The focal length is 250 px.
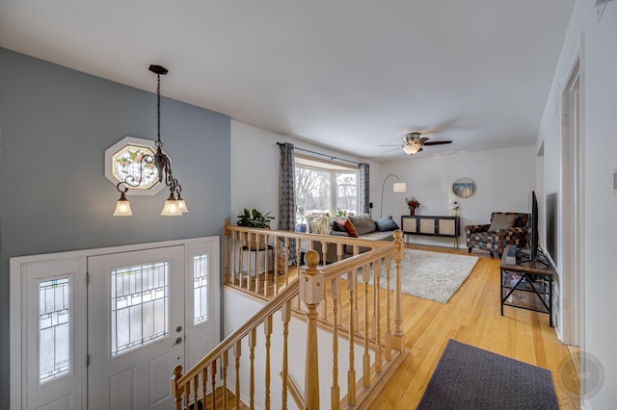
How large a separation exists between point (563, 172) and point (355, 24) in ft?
6.85

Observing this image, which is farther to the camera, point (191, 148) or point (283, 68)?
point (191, 148)

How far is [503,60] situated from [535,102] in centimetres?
146

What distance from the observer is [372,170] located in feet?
24.6

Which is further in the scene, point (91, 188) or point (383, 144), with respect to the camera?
point (383, 144)

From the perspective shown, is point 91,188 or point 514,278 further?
point 514,278

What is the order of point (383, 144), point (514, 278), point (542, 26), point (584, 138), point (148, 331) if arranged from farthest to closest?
point (383, 144) → point (514, 278) → point (148, 331) → point (542, 26) → point (584, 138)

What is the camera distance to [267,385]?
1543 mm

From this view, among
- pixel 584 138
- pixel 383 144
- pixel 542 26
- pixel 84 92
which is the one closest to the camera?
pixel 584 138

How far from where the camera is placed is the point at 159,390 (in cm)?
298

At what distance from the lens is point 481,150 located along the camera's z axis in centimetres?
620

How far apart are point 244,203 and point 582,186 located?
3659 millimetres

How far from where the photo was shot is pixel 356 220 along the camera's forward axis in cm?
554

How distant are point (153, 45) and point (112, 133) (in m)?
1.16

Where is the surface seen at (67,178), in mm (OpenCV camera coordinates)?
(-2304, -253, 2385)

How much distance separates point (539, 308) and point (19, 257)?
206 inches

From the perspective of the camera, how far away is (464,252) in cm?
593

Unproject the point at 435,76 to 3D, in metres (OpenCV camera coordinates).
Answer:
(1.27, -1.29, 2.51)

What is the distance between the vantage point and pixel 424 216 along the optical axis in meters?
6.82

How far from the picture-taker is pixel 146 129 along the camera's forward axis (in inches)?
114

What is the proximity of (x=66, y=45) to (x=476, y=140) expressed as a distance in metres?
6.32

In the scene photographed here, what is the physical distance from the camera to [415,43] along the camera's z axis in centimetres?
198

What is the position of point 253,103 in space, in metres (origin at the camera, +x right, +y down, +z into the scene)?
(-0.71, -1.30, 3.20)
